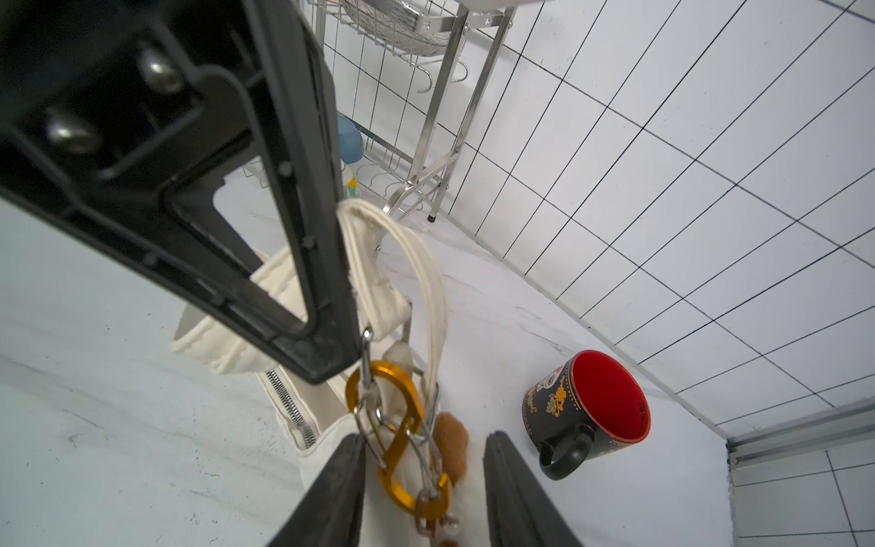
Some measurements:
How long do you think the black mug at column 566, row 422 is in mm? I'd put the black mug at column 566, row 422 at 146 mm.
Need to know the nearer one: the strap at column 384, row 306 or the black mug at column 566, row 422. Should be the strap.
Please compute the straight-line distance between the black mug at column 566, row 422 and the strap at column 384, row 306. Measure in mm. Close to 361 mm.
